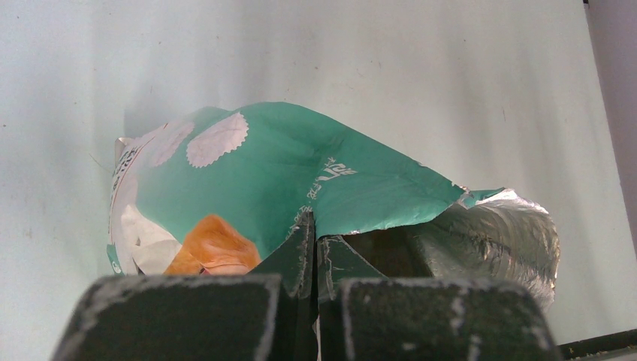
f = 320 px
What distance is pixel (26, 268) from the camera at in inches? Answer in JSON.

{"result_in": 14.0}

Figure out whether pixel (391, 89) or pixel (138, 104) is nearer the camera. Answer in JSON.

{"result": "pixel (138, 104)"}

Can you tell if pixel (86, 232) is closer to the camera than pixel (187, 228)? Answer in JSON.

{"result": false}

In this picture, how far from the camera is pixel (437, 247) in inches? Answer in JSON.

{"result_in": 7.3}

